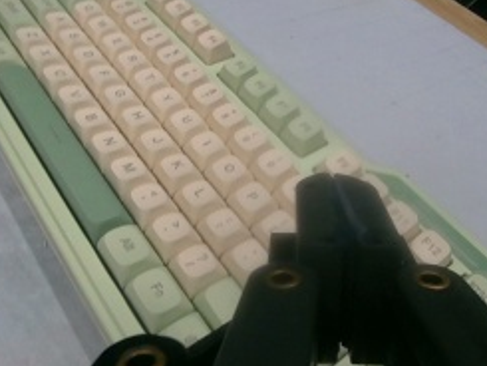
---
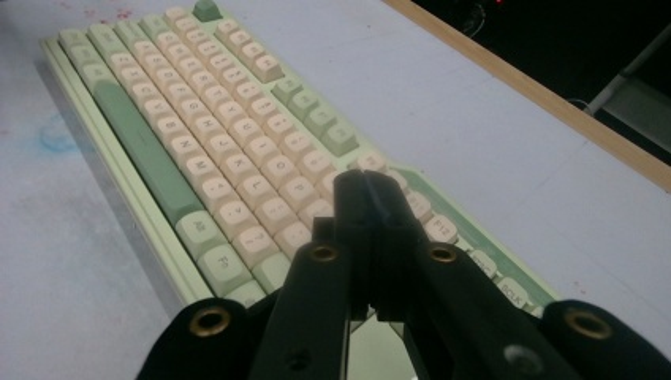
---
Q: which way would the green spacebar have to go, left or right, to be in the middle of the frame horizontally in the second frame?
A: Right
